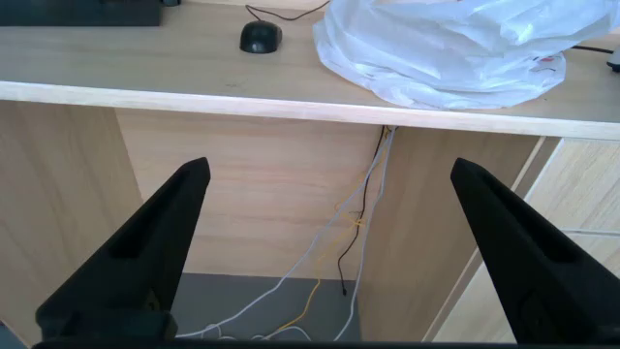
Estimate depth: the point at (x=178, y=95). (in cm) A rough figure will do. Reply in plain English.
Seen from the camera, the point at (x=178, y=95) lies at a depth of 27 centimetres.
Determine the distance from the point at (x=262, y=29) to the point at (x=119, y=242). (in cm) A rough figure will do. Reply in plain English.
Measured point to point, the point at (x=262, y=29) and the point at (x=119, y=242) are 41 centimetres apart.
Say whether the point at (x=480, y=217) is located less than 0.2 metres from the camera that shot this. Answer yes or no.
yes
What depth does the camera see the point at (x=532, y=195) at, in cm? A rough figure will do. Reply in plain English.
The depth of the point at (x=532, y=195) is 36 centimetres.
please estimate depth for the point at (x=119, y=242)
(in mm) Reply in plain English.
The point at (x=119, y=242) has a depth from the camera of 82 millimetres.
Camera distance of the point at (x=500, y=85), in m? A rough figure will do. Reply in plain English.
The point at (x=500, y=85) lies at roughly 0.28 metres from the camera.
